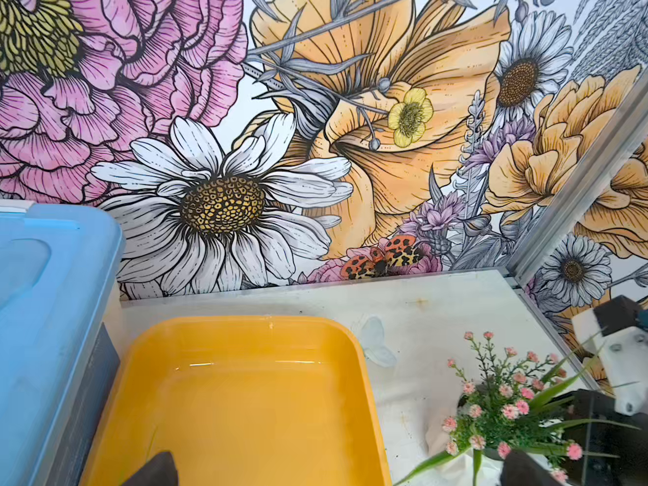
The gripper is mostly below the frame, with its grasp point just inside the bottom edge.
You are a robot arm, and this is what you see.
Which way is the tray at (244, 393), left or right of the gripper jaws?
left
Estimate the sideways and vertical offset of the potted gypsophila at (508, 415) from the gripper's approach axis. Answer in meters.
0.138 meters to the right; 0.128 meters down
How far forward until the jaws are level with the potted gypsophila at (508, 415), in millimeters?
137 millimeters
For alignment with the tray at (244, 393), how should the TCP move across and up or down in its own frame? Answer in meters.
0.119 meters to the left; 0.198 meters down
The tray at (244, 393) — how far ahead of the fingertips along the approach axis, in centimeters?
23.5 centimeters
